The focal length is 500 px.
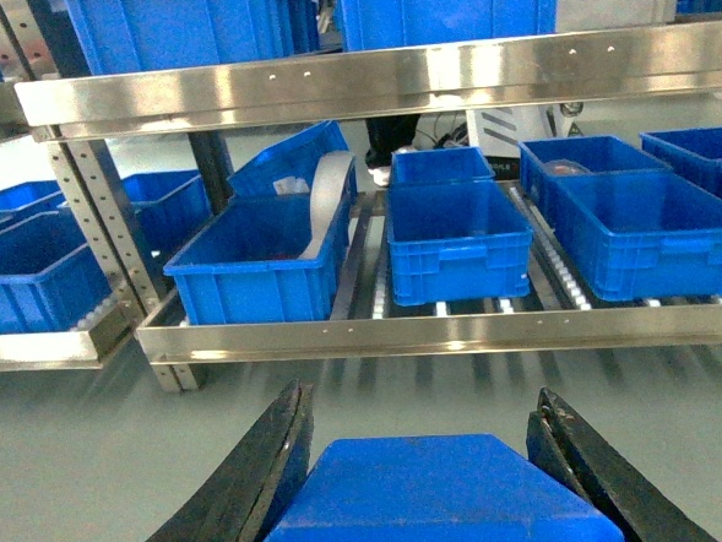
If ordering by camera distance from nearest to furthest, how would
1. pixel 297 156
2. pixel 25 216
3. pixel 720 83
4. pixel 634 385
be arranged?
pixel 720 83 → pixel 634 385 → pixel 297 156 → pixel 25 216

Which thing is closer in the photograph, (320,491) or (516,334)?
(320,491)

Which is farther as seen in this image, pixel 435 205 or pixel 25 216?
pixel 25 216

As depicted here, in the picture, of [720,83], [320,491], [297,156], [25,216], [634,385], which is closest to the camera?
[320,491]

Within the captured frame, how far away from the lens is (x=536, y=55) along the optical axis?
756 millimetres

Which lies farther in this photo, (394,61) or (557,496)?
(394,61)

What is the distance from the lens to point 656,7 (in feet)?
4.23

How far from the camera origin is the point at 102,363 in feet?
4.04

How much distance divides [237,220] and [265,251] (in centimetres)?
14.0

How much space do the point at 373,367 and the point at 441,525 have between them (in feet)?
4.72

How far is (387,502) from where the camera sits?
0.233ft

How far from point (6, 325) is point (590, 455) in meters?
1.49

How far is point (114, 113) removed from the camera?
2.864 ft

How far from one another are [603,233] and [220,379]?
1.15 meters

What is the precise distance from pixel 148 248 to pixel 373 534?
4.265ft

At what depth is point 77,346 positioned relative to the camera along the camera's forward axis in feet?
3.95

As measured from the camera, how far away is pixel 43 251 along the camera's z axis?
1.63 metres

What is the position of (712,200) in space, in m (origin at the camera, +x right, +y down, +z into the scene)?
(0.841, -0.169, 1.141)

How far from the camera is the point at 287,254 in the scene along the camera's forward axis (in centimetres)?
156.0

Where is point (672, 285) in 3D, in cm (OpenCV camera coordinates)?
(68.4, 3.1, 105.2)

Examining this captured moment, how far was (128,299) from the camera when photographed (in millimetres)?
1283

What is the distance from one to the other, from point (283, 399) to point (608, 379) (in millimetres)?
1442

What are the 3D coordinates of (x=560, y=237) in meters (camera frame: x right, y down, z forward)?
(0.561, -0.095, 1.365)
